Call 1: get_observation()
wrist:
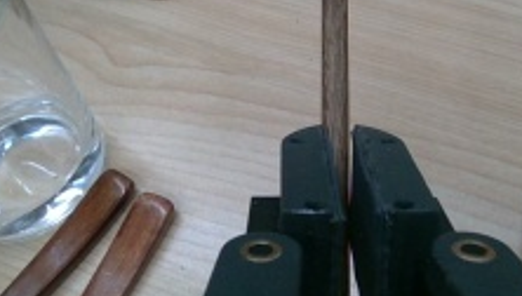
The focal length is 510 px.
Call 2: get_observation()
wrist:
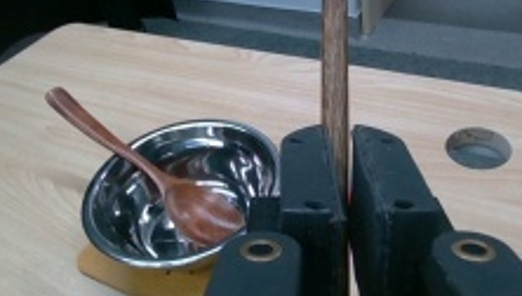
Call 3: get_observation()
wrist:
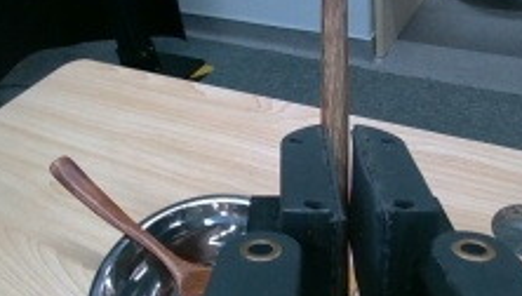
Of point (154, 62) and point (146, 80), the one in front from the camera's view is point (146, 80).
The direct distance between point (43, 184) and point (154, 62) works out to 126.6 centimeters.
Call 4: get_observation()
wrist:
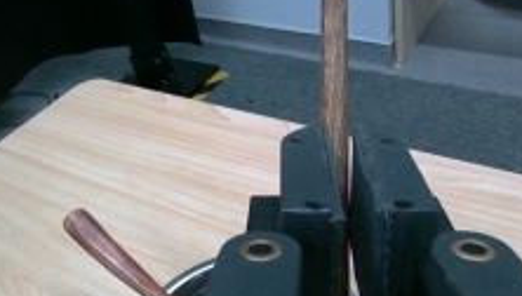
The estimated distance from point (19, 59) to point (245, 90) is 65.4 centimeters.
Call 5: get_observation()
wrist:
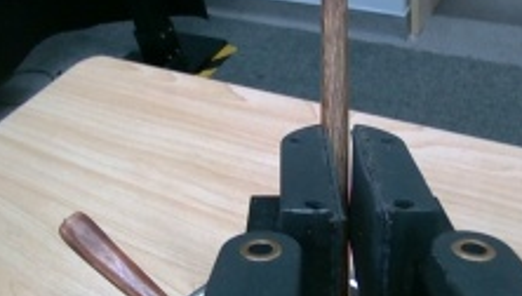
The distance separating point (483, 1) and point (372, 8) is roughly 37.6 centimeters.
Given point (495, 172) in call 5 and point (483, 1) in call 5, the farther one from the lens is point (483, 1) in call 5.
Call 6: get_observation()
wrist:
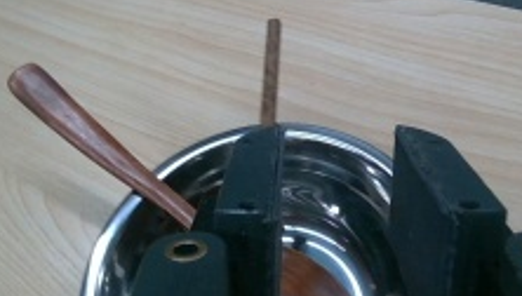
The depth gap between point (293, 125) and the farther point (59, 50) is 14.5 centimeters.
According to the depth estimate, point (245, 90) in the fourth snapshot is 161.3 centimeters from the camera.
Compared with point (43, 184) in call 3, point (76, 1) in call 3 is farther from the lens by 112.3 centimeters.
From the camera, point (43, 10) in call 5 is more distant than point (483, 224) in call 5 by 115.4 centimeters.
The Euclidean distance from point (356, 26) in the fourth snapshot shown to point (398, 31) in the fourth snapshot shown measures 13.9 centimeters.
